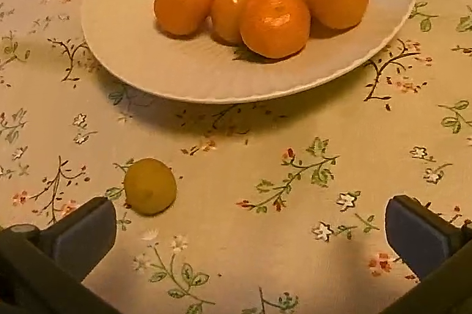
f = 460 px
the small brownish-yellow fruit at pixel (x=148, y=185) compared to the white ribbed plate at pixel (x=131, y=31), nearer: the small brownish-yellow fruit
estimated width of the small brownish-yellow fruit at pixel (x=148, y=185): 2.7 cm
